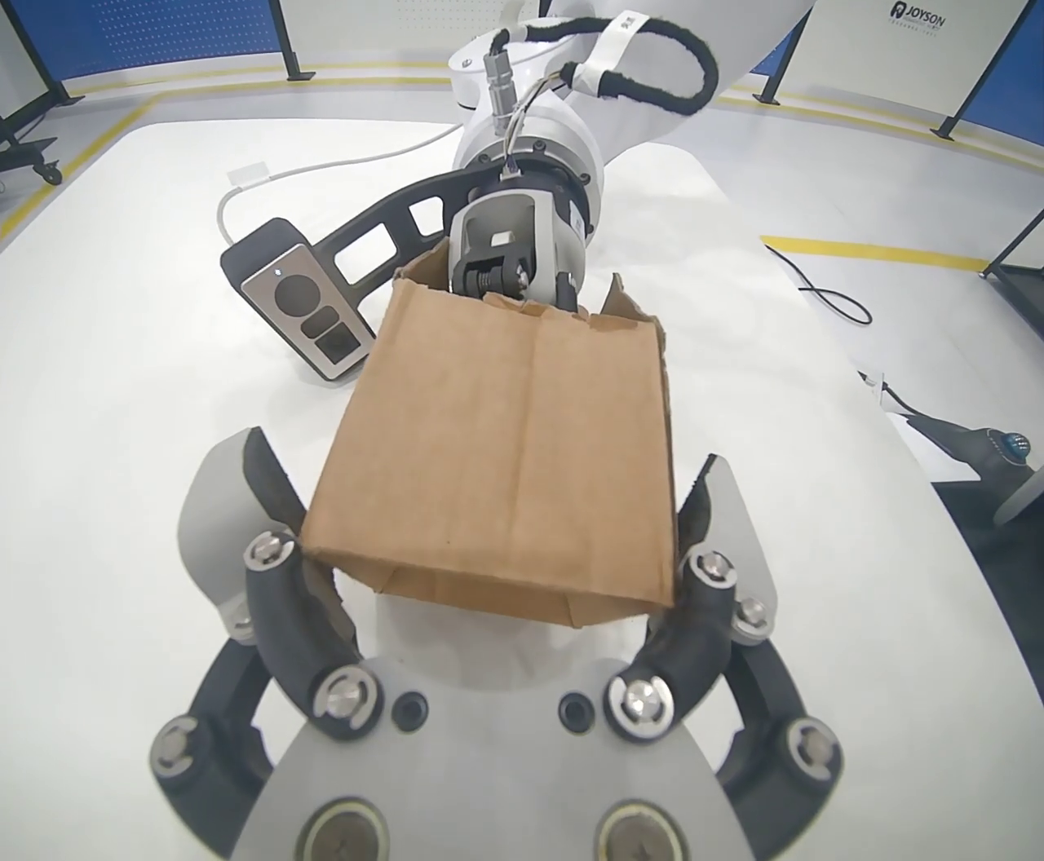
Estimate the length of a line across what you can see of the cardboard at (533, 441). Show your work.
Actual span ≈ 8.2 cm
Edges: (348, 405), (671, 468)
Span in the image = √((671 - 348)² + (468 - 405)²) = 329 px
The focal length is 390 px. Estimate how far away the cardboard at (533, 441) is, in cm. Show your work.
Distance from the camera = focal length · actual span / span in the image = 390 · 8.2 / 329 = 9.7 cm
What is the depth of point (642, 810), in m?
0.049
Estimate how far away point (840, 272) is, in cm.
134.6
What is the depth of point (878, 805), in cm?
11.9
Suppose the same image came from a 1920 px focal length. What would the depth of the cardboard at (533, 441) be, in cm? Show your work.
Distance from the camera = focal length · actual span / span in the image = 1920 · 8.2 / 329 = 47.9 cm
